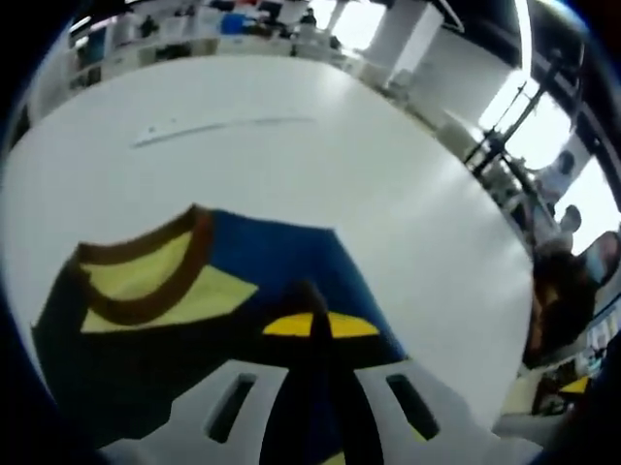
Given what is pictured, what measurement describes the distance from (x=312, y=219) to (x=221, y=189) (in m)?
0.093

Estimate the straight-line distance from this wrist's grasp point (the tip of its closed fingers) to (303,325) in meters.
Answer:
0.030

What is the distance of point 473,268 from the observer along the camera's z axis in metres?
0.235

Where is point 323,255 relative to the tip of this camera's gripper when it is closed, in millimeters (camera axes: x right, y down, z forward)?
(7, -27, 43)

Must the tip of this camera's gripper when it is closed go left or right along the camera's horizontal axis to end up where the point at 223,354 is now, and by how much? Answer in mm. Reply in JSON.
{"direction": "left", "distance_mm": 56}

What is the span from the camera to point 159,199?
5.90 inches

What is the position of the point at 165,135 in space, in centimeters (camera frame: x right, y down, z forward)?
(-20.1, -12.1, 19.6)

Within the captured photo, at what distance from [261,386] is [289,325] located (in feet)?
0.141

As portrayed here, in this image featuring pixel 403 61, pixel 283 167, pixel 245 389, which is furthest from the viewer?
pixel 403 61

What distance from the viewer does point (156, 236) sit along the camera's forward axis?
0.127 m

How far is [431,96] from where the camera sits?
343.7 cm

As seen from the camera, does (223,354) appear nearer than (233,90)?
Yes

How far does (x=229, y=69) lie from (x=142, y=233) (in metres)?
0.523

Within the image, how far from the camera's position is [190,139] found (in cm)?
20.6

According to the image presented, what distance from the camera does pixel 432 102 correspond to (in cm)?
349.0

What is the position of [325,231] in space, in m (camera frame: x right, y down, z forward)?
(0.006, 0.004, 0.184)

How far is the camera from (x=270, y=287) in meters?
0.140

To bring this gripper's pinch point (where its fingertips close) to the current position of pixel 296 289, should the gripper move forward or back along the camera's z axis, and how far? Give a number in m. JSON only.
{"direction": "forward", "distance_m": 0.020}

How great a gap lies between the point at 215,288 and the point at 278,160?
0.521 feet

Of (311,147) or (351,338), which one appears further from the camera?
(311,147)

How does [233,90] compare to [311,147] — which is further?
[233,90]

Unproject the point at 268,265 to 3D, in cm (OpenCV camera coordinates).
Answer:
(-3.7, 2.9, 14.9)

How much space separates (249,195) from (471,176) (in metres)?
0.590

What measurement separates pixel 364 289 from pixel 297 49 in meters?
2.490

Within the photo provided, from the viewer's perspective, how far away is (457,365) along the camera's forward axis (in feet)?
0.466

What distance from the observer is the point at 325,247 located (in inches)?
6.81

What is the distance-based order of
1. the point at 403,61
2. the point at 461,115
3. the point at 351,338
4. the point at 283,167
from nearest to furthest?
the point at 351,338, the point at 283,167, the point at 403,61, the point at 461,115
